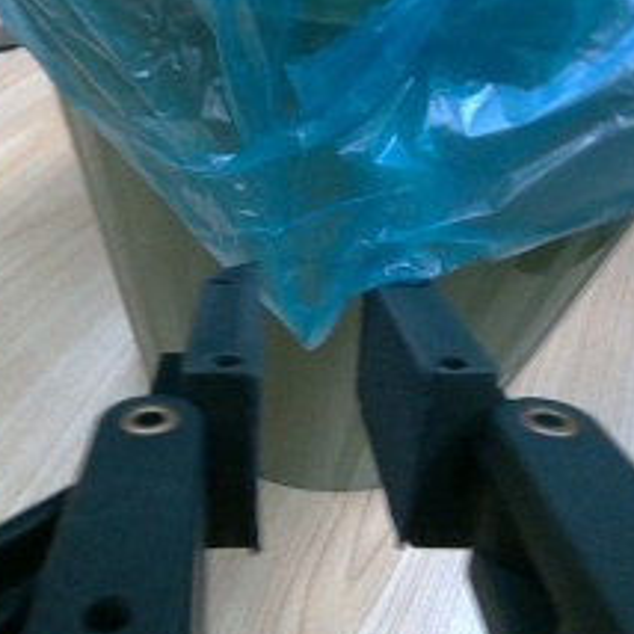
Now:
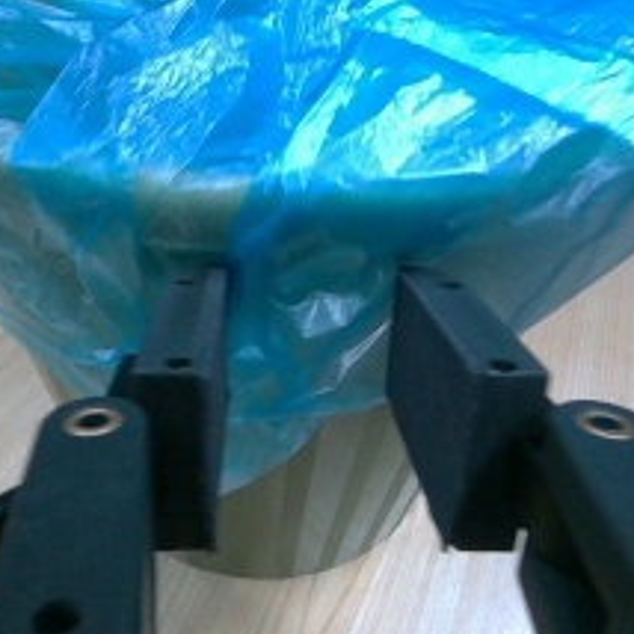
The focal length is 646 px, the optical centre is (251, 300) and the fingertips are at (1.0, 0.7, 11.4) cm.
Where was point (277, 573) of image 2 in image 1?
[333, 486]
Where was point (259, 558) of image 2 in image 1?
[318, 463]
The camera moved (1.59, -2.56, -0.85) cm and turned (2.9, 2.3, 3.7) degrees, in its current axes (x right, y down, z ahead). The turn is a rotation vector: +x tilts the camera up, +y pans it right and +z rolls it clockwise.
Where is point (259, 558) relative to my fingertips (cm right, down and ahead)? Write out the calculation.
Match in image 1: (318, 463)
Lens distortion: small
Corrected for the turn = (318, 463) rotated by (-2.9, -2.3, -3.7) degrees = (304, 494)
Parallax in y = 494 - 558 = -64 px
Pixels from centre = 494 - 300 = 194 px
Depth = (focal length * move down - pixels from centre * move ahead) / parallax = (646 * (-2.56) - 194 * (-0.85)) / (-64) = (-1653.76 - (-164.9)) / (-64) = -1488.86 / (-64) = 23.3 cm
Right of the camera = (x - centre x) * depth / focal length = (259 - 251) * 23.3 / 646 = 0.3 cm
Down from the camera = (y - centre y) * depth / focal length = (558 - 300) * 23.3 / 646 = 9.3 cm
Offset = (right, down, depth) - fingertips = (0.3, 9.3, 23.3) - (1.0, 0.7, 11.4) = (-0.7, 8.6, 11.9) cm
Would the fingertips close on that exact spot? no
